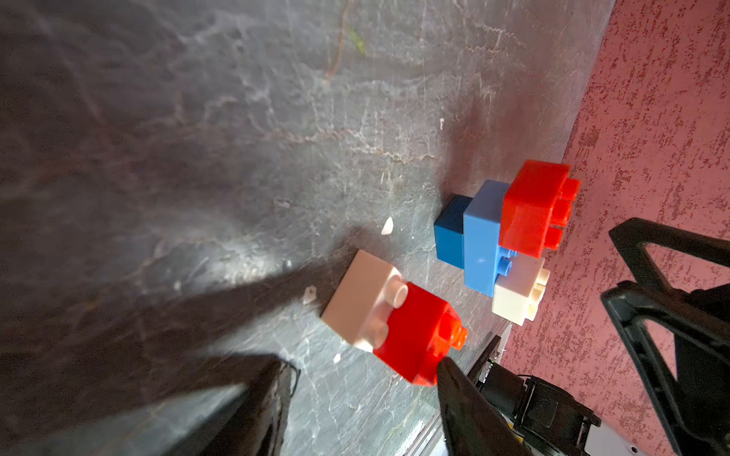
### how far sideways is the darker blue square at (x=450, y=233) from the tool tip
5.4cm right

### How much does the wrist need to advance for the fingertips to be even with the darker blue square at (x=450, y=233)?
7.8cm

